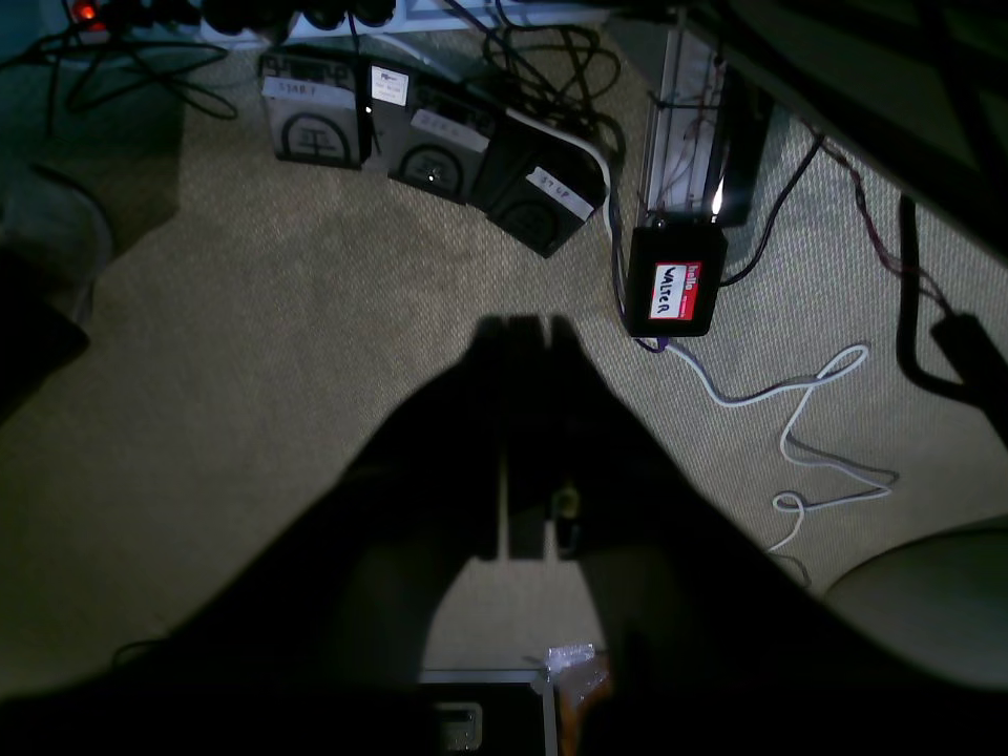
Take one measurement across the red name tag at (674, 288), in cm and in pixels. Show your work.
Physical size ~ 6.9 cm
Edges: (671, 319), (678, 263)
Size in pixels = sqrt((678 - 671)**2 + (319 - 263)**2) = 56 px
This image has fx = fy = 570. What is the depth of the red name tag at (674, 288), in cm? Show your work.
Distance from the camera = focal length * physical size / size in pixels = 570 * 6.9 / 56 = 70.2 cm
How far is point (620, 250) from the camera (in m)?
0.721
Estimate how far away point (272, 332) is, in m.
0.780
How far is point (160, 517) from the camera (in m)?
1.046
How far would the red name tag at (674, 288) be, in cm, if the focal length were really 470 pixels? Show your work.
Distance from the camera = focal length * physical size / size in pixels = 470 * 6.9 / 56 = 57.9 cm
